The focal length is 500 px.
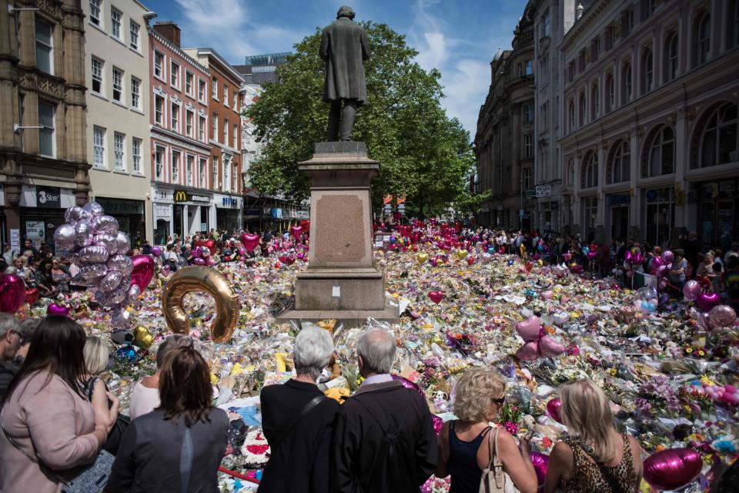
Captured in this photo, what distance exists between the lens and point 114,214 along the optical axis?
25078 millimetres

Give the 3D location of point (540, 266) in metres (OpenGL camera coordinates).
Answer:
(5.26, -0.63, -15.38)

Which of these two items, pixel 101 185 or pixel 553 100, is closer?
pixel 101 185

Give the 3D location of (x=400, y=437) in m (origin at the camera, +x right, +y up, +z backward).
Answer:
(0.15, -0.91, -2.38)

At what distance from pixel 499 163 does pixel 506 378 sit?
54.2 meters

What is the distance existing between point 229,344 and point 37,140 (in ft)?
57.5

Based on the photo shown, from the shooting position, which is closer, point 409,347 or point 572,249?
point 409,347

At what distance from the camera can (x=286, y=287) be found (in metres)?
11.5

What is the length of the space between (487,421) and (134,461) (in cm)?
170

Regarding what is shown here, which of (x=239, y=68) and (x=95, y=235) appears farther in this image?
(x=239, y=68)

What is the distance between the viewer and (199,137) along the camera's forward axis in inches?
1368

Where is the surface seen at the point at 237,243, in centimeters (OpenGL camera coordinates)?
(-467, 10, -1764)

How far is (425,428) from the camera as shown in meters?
2.46

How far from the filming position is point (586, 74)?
28766mm

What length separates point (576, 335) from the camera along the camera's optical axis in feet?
25.2

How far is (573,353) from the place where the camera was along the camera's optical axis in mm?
6387

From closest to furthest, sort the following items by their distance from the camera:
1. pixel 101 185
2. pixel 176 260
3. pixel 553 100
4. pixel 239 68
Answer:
pixel 176 260 → pixel 101 185 → pixel 553 100 → pixel 239 68

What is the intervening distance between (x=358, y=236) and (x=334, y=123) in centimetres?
203

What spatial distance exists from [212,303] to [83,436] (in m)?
7.86

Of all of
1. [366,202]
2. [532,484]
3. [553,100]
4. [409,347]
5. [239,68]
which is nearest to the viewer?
[532,484]

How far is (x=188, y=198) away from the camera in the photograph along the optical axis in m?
32.8

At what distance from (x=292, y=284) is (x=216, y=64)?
3040cm

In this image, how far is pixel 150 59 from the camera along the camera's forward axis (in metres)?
28.1
